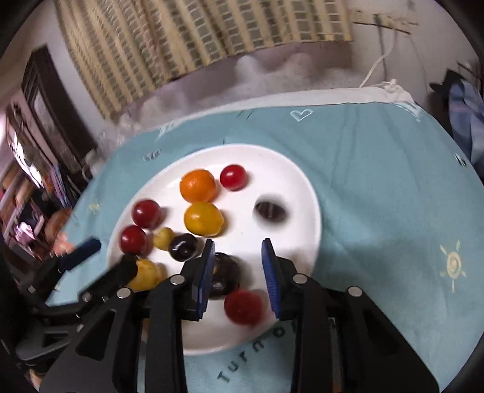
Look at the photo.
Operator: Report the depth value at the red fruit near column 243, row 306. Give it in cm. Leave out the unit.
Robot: 11.1
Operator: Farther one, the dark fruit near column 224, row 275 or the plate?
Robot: plate
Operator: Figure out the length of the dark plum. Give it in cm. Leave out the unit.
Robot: 3.4
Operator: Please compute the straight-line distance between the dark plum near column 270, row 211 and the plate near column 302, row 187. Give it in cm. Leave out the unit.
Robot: 3.9
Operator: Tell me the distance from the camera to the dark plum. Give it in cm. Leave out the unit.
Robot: 17.9
